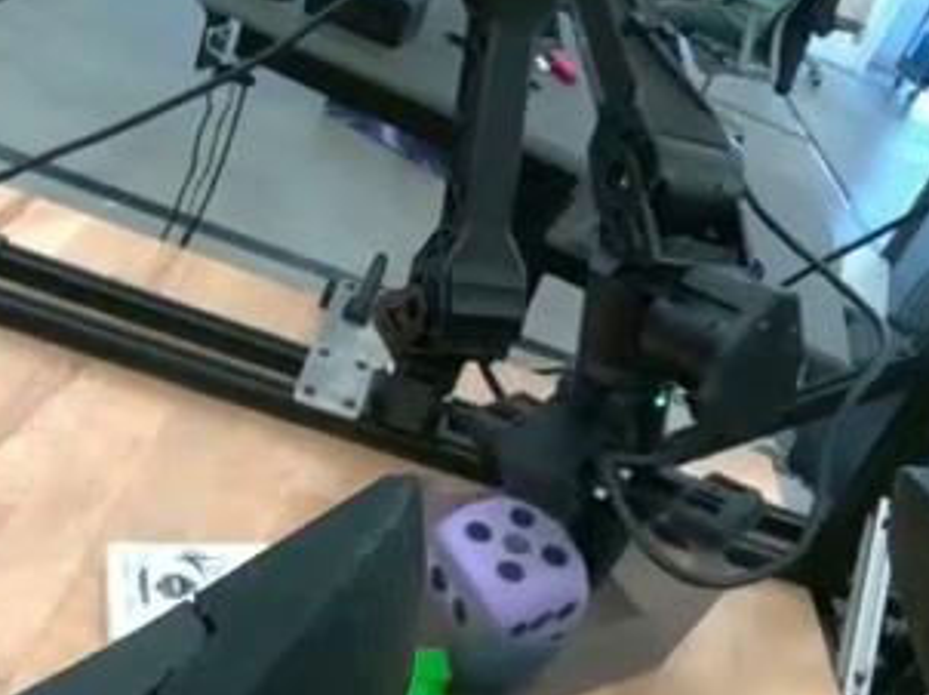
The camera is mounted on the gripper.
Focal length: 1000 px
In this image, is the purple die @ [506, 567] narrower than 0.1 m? Yes.
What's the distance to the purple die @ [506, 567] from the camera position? The purple die @ [506, 567] sits about 56.7 cm away.
